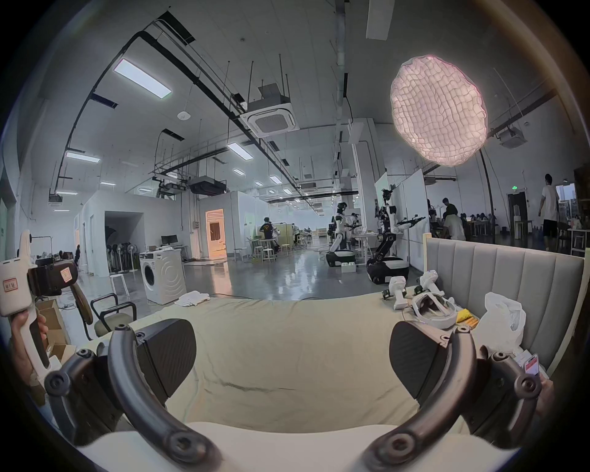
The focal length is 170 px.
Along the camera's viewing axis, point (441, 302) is sixty-four centimetres out.
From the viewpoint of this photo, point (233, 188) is eight hundred nine centimetres away.
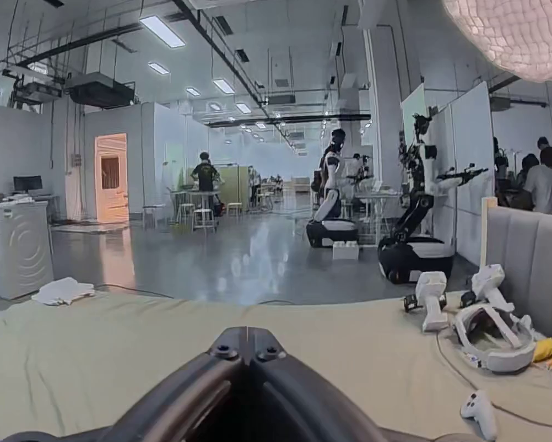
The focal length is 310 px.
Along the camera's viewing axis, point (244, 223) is six hundred seventy-five centimetres out.
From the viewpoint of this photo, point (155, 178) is six hundred ninety-nine centimetres away.
